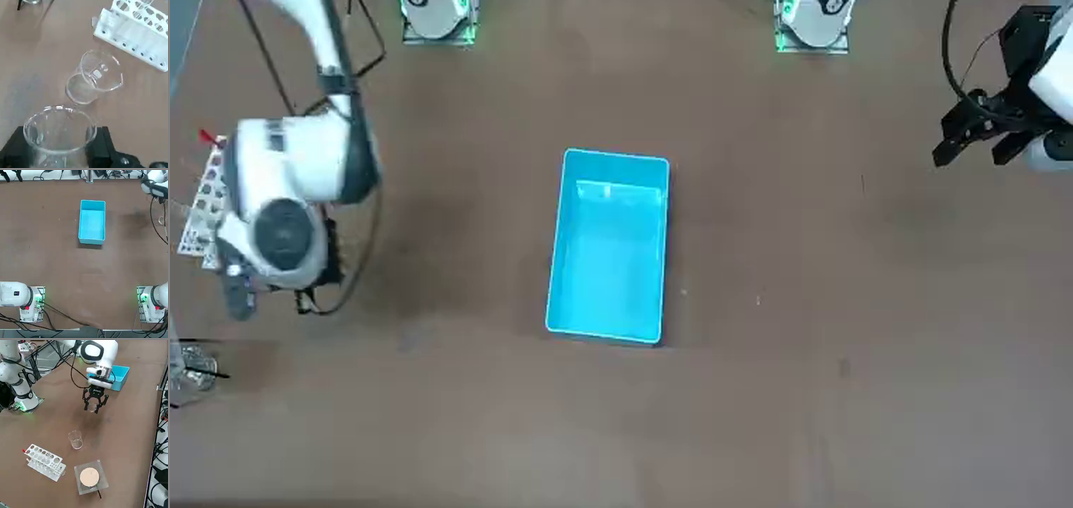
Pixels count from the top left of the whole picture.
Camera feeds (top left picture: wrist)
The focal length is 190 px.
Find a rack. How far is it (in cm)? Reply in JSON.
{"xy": [144, 36], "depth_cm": 45.6}
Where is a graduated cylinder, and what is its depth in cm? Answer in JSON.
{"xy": [94, 78], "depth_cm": 41.5}
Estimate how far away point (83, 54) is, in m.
0.434
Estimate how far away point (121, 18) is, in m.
0.420
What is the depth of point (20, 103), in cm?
34.4
